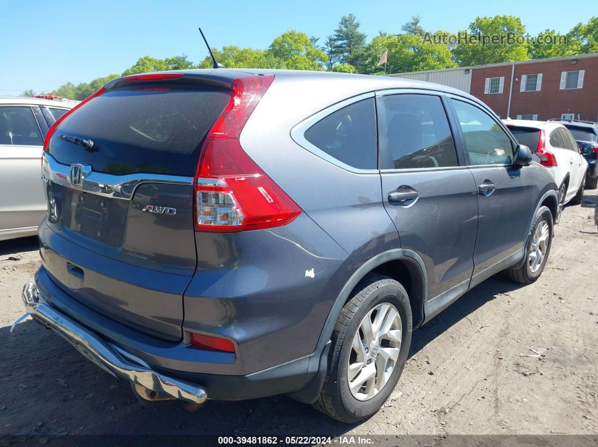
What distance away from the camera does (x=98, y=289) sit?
7.30 ft

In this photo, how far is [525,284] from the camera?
480 centimetres

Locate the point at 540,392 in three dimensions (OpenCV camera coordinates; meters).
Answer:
(1.55, 1.08, 2.94)

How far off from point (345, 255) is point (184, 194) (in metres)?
0.79

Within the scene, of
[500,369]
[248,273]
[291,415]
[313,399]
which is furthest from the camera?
[500,369]

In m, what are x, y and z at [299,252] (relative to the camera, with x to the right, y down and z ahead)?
(0.00, 0.13, 2.01)

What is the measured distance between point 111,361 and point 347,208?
128 centimetres

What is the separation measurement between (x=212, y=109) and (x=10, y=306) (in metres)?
3.07

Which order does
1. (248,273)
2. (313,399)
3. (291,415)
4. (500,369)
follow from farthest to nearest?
1. (500,369)
2. (291,415)
3. (313,399)
4. (248,273)

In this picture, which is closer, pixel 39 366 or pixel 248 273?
pixel 248 273

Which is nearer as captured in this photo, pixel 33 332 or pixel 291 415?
pixel 291 415

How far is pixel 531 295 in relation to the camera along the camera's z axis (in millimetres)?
4551

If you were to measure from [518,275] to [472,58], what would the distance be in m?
78.0

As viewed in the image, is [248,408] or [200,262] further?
[248,408]

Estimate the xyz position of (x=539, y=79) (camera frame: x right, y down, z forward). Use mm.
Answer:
(19570, -11719, 37344)

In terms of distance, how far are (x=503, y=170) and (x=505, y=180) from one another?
0.08 m

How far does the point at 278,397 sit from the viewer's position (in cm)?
284

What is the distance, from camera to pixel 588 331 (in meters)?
3.77

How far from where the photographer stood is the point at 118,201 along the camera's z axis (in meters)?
2.13

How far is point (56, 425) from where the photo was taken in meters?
2.52

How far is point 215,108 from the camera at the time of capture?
6.70 ft

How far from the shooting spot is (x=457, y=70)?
41.2 m

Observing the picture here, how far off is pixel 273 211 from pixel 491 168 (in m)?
2.30
